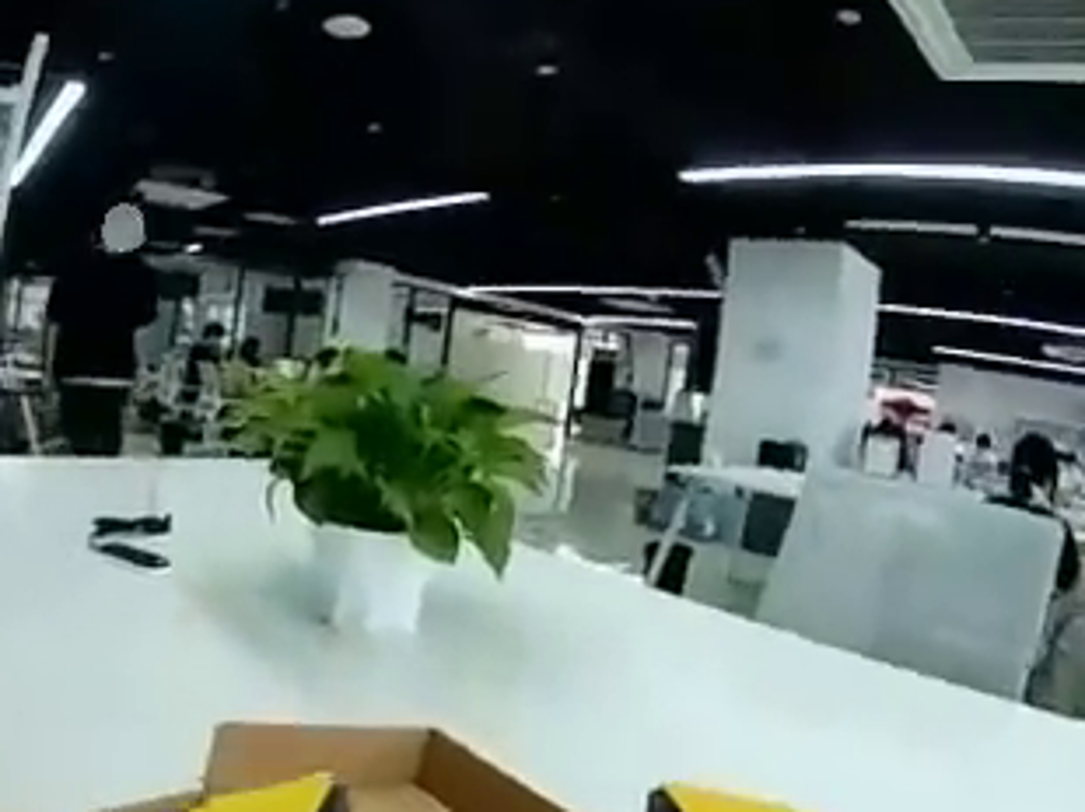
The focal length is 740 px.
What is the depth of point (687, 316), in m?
5.28
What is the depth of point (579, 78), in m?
3.29
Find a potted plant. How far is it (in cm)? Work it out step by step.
Location: (400, 463)
Edges: (346, 352), (454, 560)
Size in pixels = sqrt((454 - 346)^2 + (560 - 352)^2) = 234 px
Real size: about 25.5 cm
Distance = focal length * real size / size in pixels = 740 * 25.5 / 234 = 80.6 cm
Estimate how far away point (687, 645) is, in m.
0.92
